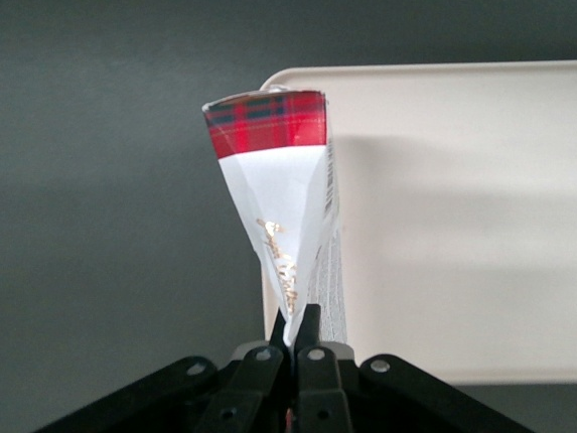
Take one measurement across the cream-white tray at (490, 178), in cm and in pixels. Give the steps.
Real size: about 27.2 cm
Edges: (454, 65), (458, 382)
Size in pixels = sqrt((458 - 454)^2 + (382 - 65)^2) = 317 px
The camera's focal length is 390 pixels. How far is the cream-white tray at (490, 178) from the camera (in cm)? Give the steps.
Depth = focal length * real size / size in pixels = 390 * 27.2 / 317 = 33.5 cm
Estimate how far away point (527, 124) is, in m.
0.31
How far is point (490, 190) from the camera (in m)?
0.32
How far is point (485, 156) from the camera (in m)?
0.32
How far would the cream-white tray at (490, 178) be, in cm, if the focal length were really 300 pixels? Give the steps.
Depth = focal length * real size / size in pixels = 300 * 27.2 / 317 = 25.7 cm
